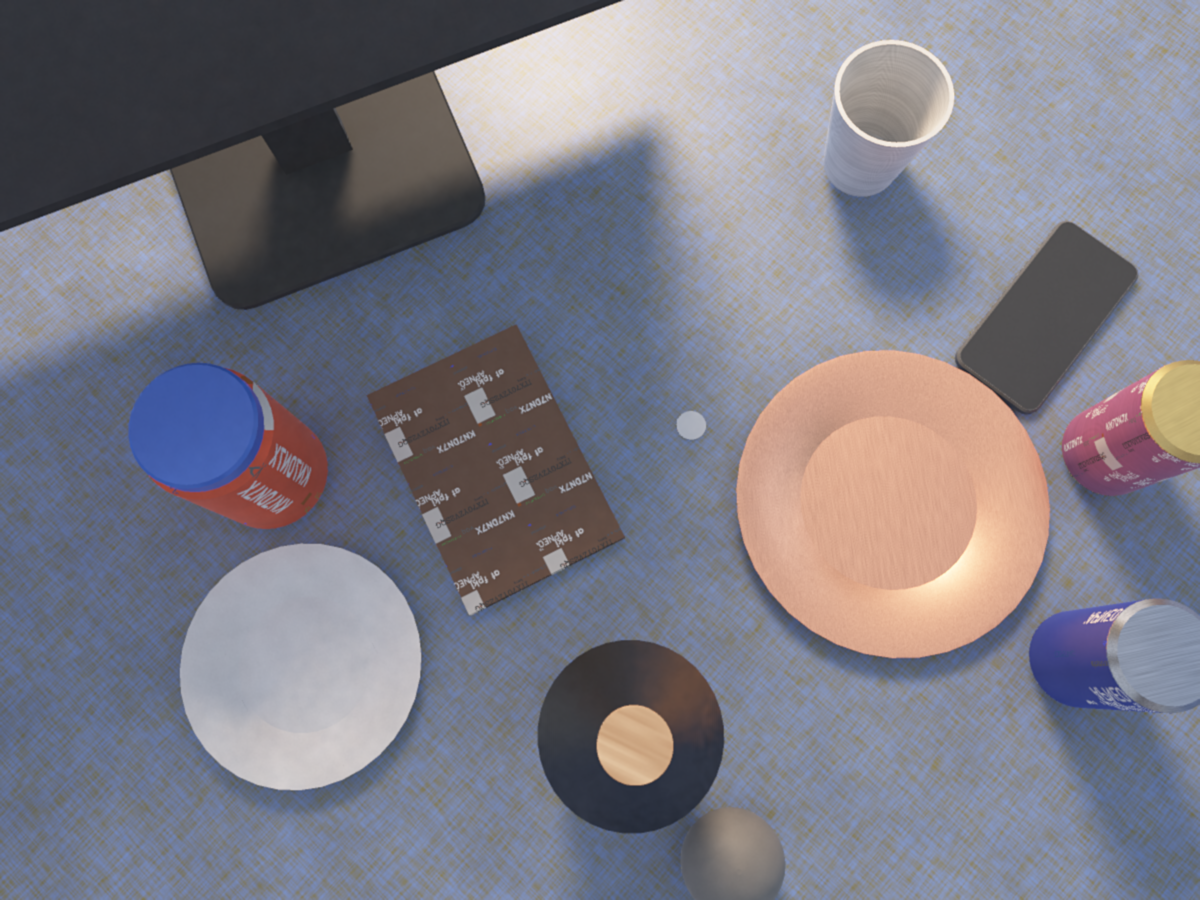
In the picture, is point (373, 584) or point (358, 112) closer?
point (373, 584)

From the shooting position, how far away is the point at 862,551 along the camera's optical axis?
0.72 m

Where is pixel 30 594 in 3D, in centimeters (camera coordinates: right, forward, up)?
(-40.7, 72.6, -10.3)

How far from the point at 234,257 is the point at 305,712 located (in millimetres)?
343

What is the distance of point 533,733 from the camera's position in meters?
0.70

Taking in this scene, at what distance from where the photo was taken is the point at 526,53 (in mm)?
818

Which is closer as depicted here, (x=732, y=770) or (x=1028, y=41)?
(x=732, y=770)

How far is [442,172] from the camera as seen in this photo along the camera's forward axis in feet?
2.58

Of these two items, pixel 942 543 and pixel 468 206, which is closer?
pixel 942 543

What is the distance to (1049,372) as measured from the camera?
74.8 cm

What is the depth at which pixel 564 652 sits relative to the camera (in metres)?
0.71

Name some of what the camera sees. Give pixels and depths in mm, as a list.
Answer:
- bottle (630,736): 402 mm
- phone (1046,317): 757 mm

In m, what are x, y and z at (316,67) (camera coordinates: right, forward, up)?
(-0.187, 0.669, 0.252)

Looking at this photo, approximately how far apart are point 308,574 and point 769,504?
33.0 centimetres

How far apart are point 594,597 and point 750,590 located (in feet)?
0.36

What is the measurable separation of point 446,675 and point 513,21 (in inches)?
18.03

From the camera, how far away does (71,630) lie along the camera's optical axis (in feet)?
2.36

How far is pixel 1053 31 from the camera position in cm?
81.9
